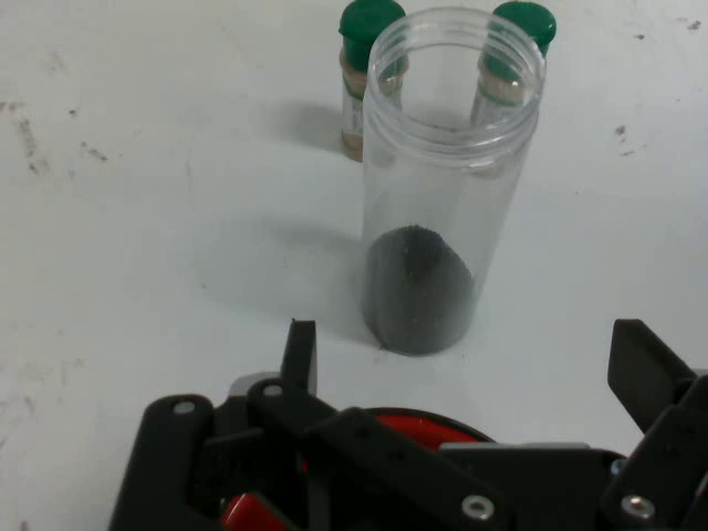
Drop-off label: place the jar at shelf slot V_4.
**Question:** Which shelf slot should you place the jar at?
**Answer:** Shelf slot V_4

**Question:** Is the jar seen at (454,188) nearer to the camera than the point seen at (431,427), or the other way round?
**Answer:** jar

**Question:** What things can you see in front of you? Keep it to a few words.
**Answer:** Clear jar of dark granules, two green-capped vials, black gripper

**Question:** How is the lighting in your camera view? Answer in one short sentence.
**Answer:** The scene is brightly lit, with soft shadows on the white surface.

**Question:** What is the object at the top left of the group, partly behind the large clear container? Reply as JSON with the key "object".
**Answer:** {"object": "small vial with a green cap"}

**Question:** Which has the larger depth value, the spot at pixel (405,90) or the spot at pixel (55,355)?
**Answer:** spot at pixel (55,355)

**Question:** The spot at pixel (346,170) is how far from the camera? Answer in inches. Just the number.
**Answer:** 17.2

